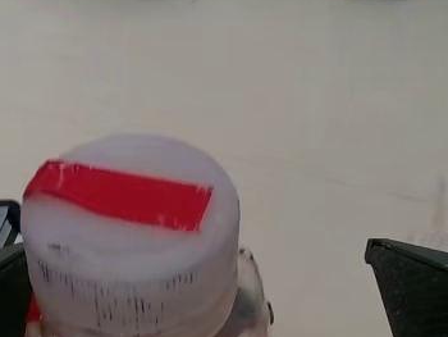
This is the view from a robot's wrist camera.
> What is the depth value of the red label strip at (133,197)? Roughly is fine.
9 centimeters
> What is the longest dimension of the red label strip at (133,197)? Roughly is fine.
3 centimeters
